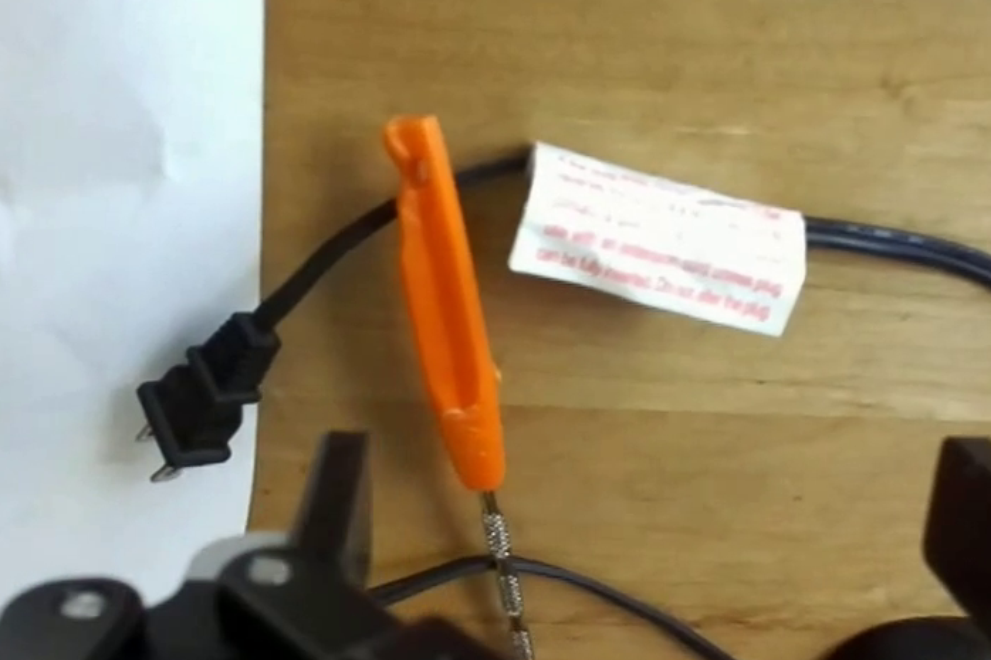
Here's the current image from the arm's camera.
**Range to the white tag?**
It's 232 millimetres away.

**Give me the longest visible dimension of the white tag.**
About 65 millimetres, I think.

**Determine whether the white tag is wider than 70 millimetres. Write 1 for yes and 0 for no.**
0

